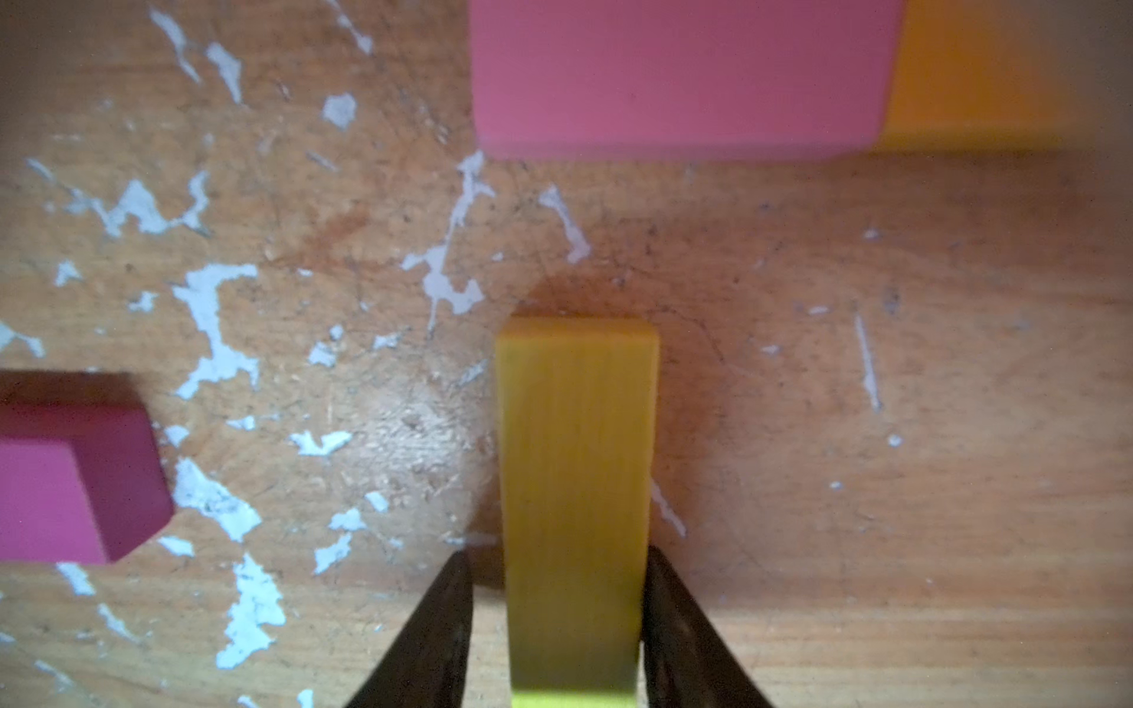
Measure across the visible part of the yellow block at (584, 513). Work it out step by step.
Real size ≈ 2.8 cm
Edge pixels: (503, 513), (648, 513)
Apparent size = 648 - 503 = 145 px
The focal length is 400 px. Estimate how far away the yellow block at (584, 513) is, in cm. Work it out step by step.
Depth = focal length * real size / apparent size = 400 * 2.8 / 145 = 7.7 cm
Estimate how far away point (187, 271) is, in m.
0.086
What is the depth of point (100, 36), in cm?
7.6
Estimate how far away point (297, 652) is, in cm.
11.2
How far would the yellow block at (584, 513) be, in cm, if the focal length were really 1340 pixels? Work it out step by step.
Depth = focal length * real size / apparent size = 1340 * 2.8 / 145 = 25.9 cm
